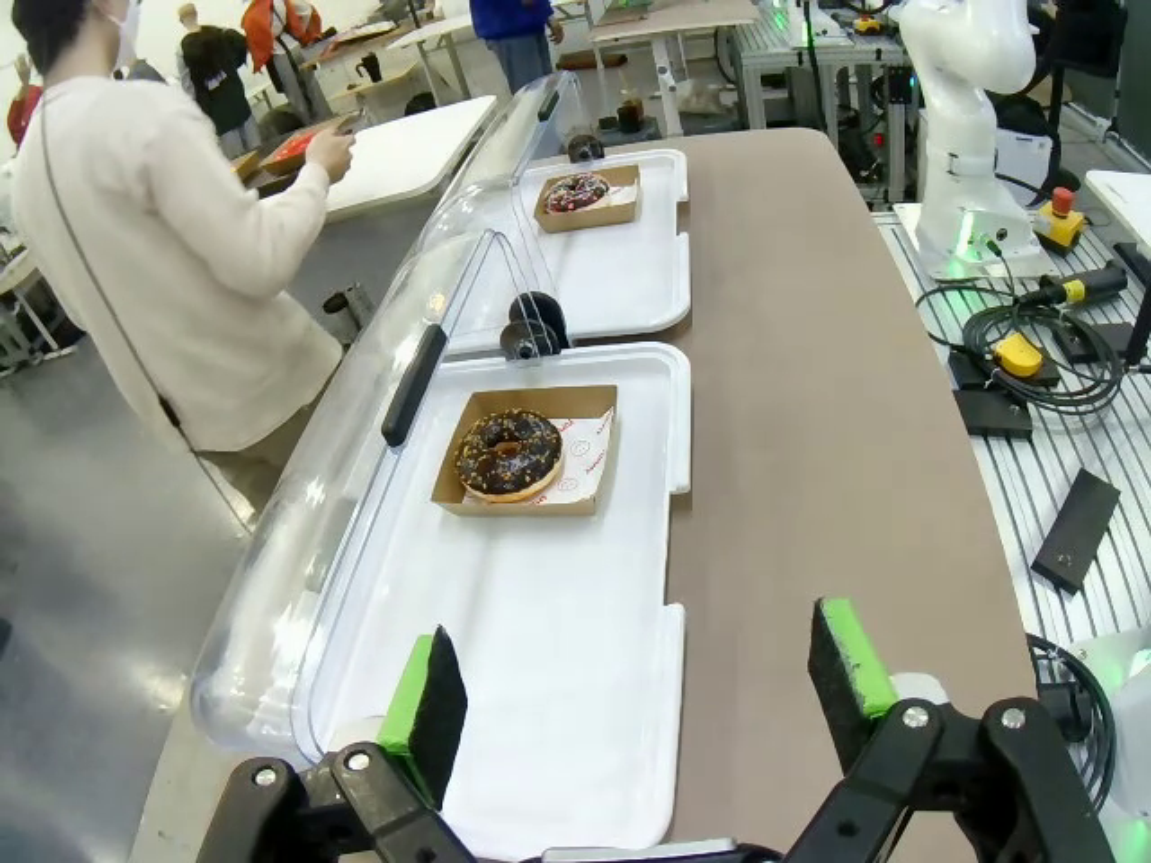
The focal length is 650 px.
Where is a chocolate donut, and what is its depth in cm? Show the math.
Location: (509, 450)
Endpoints: (458, 469), (562, 443)
Apparent span = √((562 - 458)² + (469 - 443)²) = 107 px
Physical span ≈ 9.1 cm
Distance from the camera = focal length · physical span / apparent span = 650 · 9.1 / 107 = 55.3 cm
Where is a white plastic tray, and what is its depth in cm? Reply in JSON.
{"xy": [558, 619], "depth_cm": 45.8}
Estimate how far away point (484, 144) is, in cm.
69.2
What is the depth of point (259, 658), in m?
0.286
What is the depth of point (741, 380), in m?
0.590
